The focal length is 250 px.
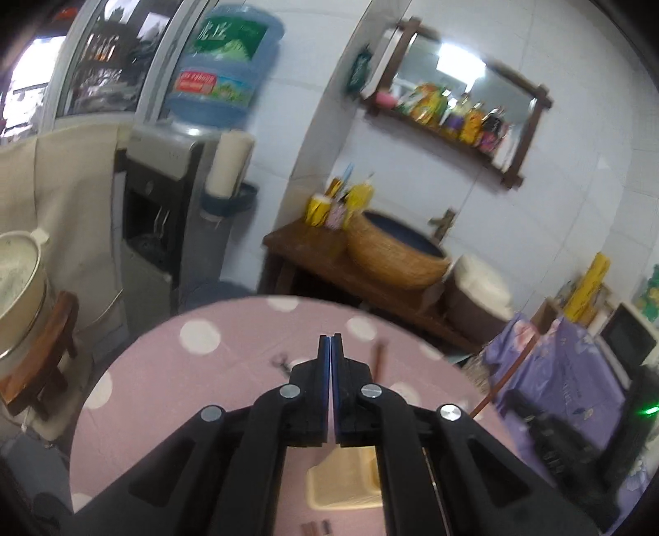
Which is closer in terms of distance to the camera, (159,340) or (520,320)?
(159,340)

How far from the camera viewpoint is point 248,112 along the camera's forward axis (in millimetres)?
675

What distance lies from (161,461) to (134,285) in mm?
978

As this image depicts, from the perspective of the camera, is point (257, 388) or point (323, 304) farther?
point (323, 304)

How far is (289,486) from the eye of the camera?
0.747ft

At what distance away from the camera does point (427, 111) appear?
787 mm

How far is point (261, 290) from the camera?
3.118ft

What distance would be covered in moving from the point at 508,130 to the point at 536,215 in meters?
0.421

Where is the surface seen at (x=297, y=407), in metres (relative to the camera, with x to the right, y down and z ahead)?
(-0.011, 0.041, 0.072)

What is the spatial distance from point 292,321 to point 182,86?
680 millimetres

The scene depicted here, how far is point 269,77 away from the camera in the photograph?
610 millimetres

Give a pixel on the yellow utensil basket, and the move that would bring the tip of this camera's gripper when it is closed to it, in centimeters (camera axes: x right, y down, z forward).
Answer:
(342, 483), offset (1.1, 15.4, 4.5)

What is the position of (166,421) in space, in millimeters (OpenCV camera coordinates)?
(-208, 183, 229)

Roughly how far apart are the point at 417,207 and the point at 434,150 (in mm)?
269

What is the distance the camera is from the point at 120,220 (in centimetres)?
64.3

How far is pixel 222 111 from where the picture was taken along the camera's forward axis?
541mm

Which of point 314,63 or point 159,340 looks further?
point 314,63

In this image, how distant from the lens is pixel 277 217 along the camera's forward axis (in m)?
0.808
